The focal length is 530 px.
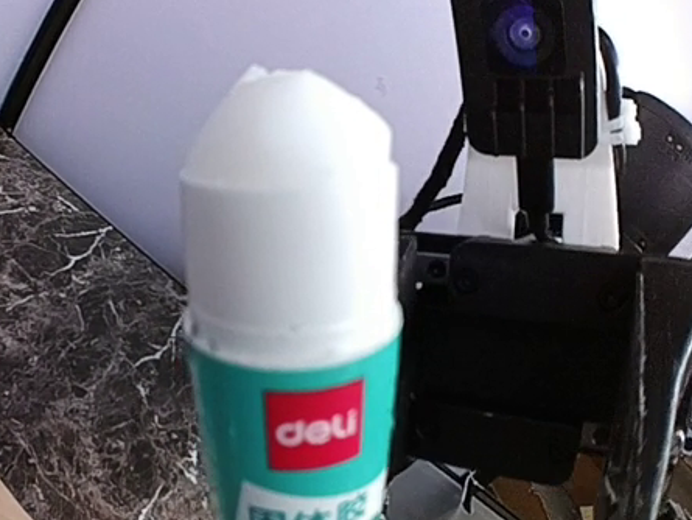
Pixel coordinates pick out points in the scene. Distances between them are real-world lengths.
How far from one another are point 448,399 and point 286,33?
668mm

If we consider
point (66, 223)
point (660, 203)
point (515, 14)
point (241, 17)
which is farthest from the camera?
point (241, 17)

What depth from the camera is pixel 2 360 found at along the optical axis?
0.425 metres

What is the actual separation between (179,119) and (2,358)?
0.461 m

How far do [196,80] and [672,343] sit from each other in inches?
30.10

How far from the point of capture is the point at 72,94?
78.0 cm

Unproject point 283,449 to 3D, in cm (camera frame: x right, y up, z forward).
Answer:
(-0.6, -1.9, 5.1)

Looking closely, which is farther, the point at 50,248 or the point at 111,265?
the point at 111,265

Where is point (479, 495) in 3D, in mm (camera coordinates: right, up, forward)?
(234, -391, 824)

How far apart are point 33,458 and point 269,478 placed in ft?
1.423

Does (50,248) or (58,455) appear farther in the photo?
(50,248)

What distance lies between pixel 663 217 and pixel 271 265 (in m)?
0.196

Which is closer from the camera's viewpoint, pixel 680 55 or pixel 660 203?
pixel 660 203

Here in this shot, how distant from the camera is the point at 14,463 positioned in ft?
1.166

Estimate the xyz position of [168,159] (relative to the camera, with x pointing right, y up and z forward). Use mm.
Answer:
(-269, 157, 780)

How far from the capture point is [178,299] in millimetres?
711

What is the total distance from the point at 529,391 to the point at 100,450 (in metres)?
0.421

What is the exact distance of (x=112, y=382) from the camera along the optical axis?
1.667 ft

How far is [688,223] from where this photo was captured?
190 mm

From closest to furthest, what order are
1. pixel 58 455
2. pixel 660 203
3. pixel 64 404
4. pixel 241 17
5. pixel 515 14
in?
pixel 515 14
pixel 660 203
pixel 58 455
pixel 64 404
pixel 241 17

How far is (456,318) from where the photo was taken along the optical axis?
15.2cm

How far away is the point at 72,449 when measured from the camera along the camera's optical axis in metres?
0.411

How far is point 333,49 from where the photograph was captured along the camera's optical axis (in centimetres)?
70.0
